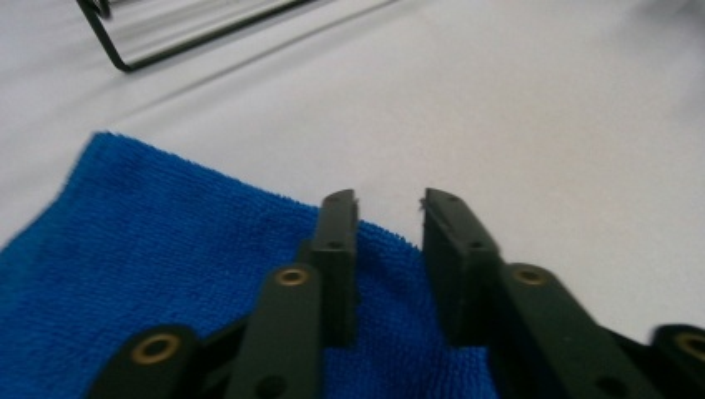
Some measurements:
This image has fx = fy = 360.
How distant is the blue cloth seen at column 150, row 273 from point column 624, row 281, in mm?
178 mm
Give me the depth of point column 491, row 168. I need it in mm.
172 mm
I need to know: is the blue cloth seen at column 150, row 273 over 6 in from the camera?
no
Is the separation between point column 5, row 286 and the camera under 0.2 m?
yes
